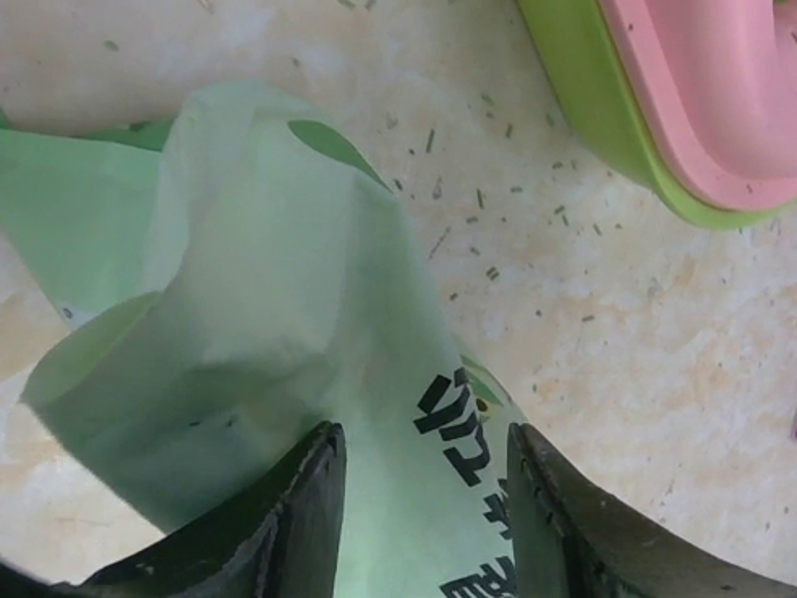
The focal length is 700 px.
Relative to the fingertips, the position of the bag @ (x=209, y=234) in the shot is higher.
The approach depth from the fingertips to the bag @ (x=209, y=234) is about 15 mm.
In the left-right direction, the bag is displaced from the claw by 39 mm left.
